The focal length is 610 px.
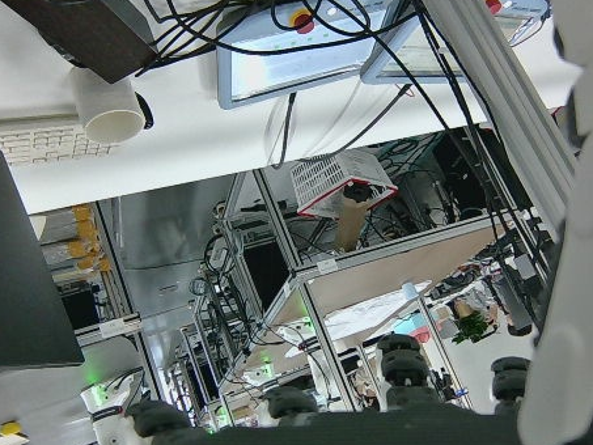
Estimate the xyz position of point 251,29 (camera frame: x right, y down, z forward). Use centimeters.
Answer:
(-6.0, -26.6, 85.8)

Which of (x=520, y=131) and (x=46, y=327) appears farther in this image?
(x=46, y=327)

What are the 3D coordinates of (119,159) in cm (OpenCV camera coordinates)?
(-31.7, -11.4, 113.1)

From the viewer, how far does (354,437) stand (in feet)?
0.433

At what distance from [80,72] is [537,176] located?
0.624 meters

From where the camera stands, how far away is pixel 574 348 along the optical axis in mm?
120

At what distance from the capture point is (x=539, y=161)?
0.627 metres

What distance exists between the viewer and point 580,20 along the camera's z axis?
218mm

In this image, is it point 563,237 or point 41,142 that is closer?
point 563,237

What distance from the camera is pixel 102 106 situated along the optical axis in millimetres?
860

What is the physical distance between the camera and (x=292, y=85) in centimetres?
107.4

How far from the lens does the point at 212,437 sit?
133mm

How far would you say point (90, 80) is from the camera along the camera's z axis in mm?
869

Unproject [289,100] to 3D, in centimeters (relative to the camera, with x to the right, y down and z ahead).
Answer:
(-1.1, -22.7, 114.6)

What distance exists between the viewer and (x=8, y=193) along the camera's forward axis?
79.3 centimetres

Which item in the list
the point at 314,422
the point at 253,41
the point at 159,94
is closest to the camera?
the point at 314,422

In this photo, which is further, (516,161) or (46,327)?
(46,327)

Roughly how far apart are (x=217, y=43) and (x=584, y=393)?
2.269 ft

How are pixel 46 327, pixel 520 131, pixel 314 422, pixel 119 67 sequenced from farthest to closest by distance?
pixel 119 67 → pixel 46 327 → pixel 520 131 → pixel 314 422

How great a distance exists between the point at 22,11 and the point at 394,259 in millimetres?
2111

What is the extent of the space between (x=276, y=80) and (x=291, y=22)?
0.572ft

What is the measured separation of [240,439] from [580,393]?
72mm

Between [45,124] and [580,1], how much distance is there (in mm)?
872
